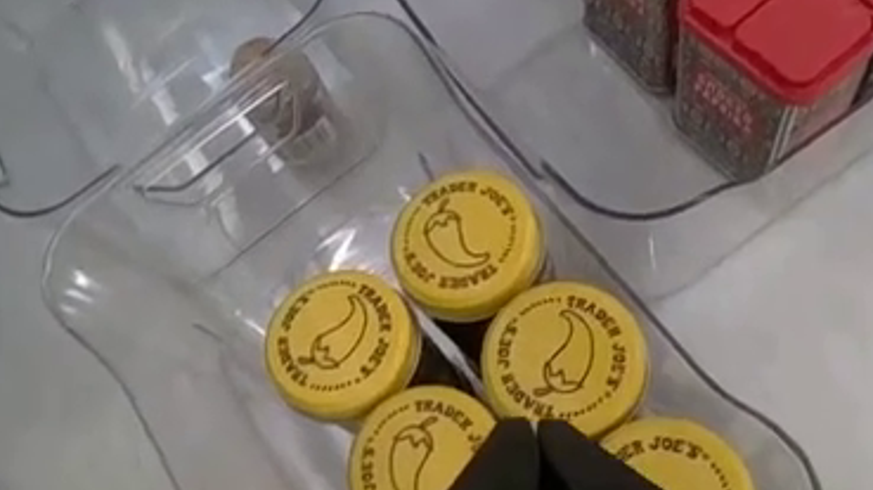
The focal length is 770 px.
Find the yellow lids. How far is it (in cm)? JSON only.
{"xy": [467, 240], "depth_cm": 25.0}
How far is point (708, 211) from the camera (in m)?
0.354
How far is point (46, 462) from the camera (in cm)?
38.3
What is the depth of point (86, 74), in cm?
46.6
